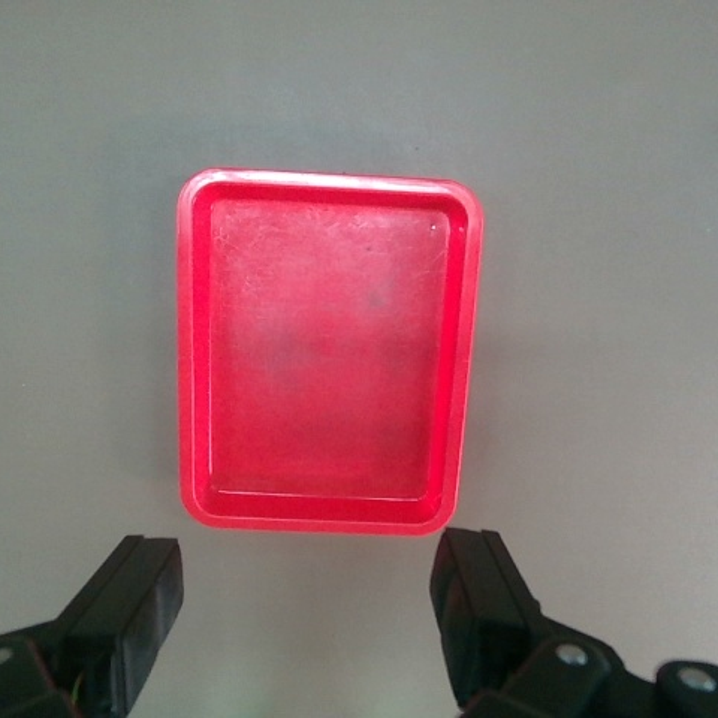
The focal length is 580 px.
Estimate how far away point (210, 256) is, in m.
0.532
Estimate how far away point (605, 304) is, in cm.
54.8
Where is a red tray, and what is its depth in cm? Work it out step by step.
Pixel: (326, 284)
Opposite edges: (315, 529), (331, 175)
Size in pixels = √((331 − 315)² + (529 − 175)²) = 354 px
Actual size ≈ 33.1 cm
Distance from the camera = focal length × actual size / size in pixels = 580 × 33.1 / 354 = 54.2 cm
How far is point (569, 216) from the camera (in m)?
0.530
